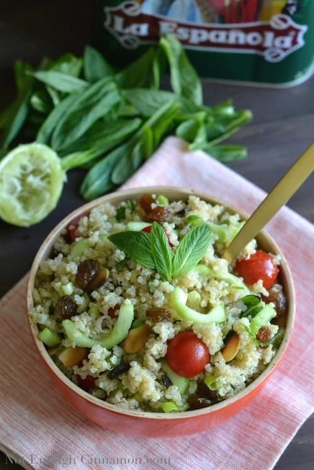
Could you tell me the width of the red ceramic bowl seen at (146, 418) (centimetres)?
13.8 cm.

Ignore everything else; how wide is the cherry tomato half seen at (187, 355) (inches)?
0.9 in.

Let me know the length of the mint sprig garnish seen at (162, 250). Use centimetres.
5.3 cm.

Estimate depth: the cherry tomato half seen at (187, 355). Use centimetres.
49.7 cm.

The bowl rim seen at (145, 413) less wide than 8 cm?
No.

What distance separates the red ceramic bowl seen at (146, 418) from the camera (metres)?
0.493 m.

